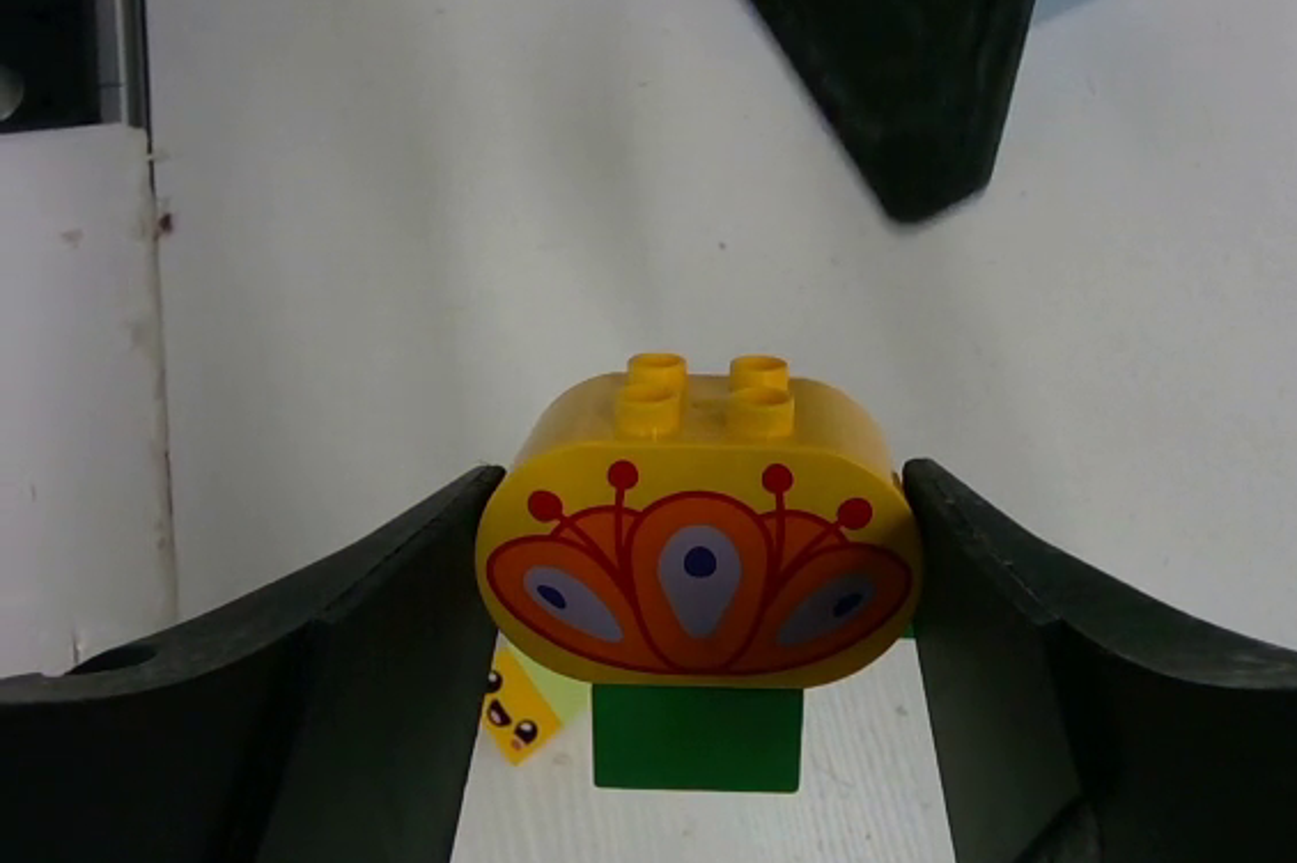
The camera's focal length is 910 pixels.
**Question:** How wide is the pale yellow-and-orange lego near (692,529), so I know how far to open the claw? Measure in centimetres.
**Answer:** 5.9 cm

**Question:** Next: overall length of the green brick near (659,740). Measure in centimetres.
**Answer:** 3.1 cm

